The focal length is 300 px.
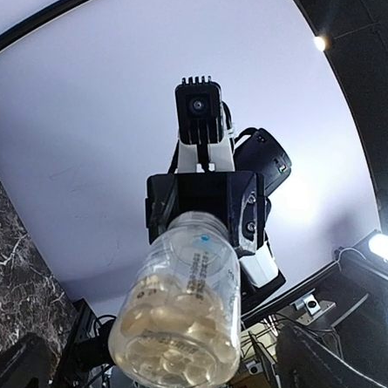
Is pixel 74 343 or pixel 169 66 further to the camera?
pixel 169 66

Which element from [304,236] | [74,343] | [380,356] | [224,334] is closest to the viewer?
[224,334]

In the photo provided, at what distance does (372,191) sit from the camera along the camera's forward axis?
33.59 inches

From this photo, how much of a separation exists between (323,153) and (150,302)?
82.2 cm

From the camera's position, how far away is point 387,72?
7.547 feet

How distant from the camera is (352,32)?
2.20 meters

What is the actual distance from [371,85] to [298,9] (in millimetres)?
2082

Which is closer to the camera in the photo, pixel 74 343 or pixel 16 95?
pixel 74 343

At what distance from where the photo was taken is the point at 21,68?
64.3 centimetres

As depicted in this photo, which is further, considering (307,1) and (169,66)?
(307,1)

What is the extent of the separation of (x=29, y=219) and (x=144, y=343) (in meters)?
0.71

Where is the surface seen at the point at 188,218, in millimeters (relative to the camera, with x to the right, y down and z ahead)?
(-3, 14, 172)

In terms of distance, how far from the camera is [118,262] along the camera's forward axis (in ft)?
2.45

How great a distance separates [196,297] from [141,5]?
802mm

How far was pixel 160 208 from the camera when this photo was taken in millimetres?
192

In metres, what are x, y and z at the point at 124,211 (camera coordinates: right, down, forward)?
(-0.174, 0.044, 0.733)

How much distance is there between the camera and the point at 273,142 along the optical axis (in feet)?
1.01

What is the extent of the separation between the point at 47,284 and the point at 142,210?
293 millimetres

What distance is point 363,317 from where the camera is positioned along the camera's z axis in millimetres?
3566

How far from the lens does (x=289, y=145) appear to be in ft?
2.58

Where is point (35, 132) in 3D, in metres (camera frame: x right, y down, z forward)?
(-0.395, -0.155, 0.666)

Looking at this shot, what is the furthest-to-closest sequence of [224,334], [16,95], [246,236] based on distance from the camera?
[16,95] → [246,236] → [224,334]

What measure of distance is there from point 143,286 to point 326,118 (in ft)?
2.74
